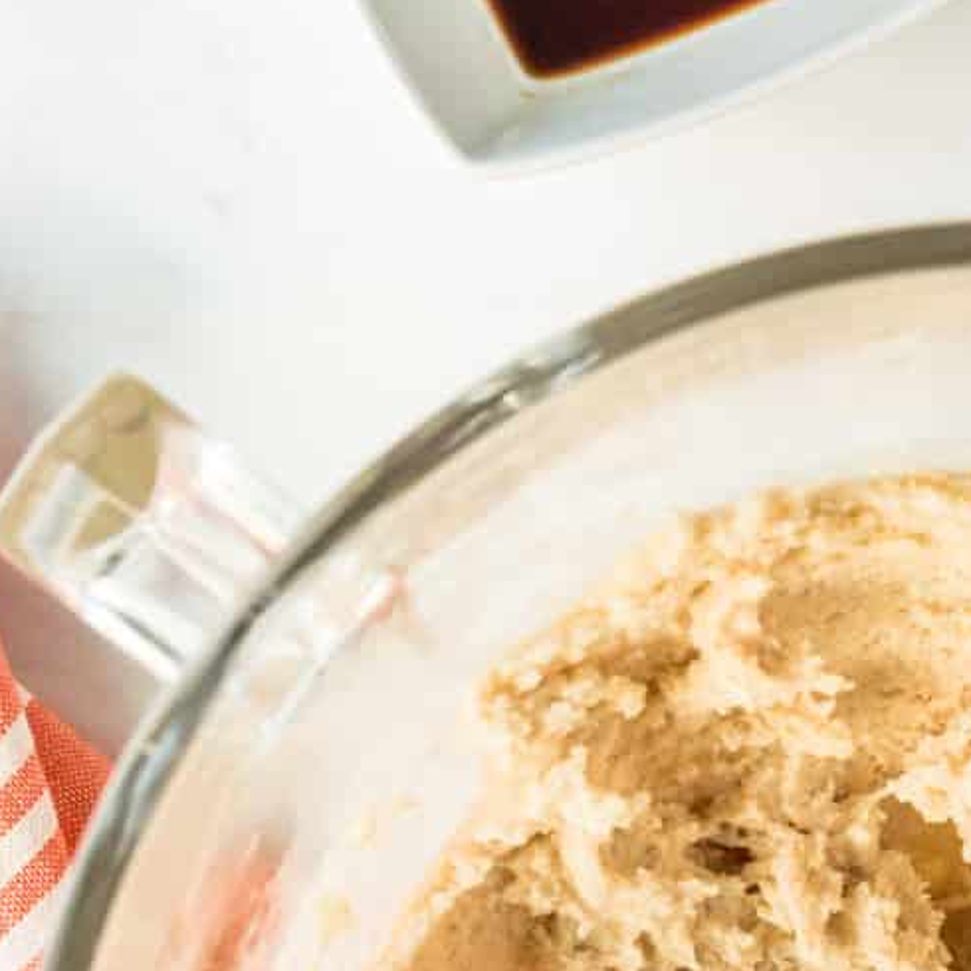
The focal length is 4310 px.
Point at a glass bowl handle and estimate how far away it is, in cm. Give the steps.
Location: (139, 522)
Edge pixels: (32, 442), (244, 599)
Size in the image = √((244 - 32)² + (599 - 442)²) = 264 px
Real size ≈ 3.1 cm
Distance from the camera = focal length · real size / size in the image = 4310 · 3.1 / 264 = 50.6 cm
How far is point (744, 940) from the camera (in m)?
0.568
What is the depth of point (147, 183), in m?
0.611
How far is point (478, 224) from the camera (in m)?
0.605
